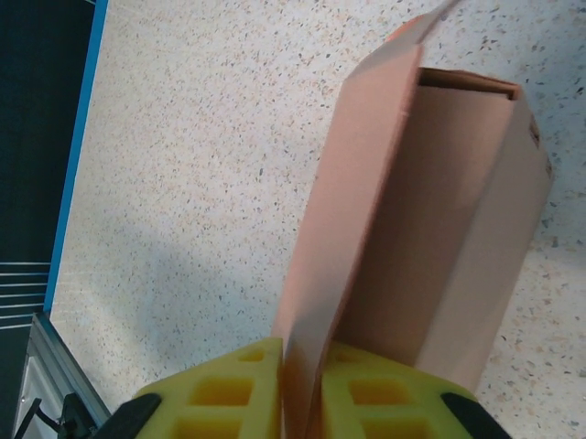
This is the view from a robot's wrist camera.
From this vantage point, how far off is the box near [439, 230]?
About 3 inches.
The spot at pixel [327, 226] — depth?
3 inches from the camera.
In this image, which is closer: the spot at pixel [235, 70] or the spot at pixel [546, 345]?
That would be the spot at pixel [546, 345].
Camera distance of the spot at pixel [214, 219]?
Estimated at 12 inches.
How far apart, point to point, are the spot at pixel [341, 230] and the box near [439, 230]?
~1 inch
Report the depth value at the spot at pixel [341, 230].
It's roughly 3 inches from the lens.
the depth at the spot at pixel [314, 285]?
It's roughly 3 inches from the lens.
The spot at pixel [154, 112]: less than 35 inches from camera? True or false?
True
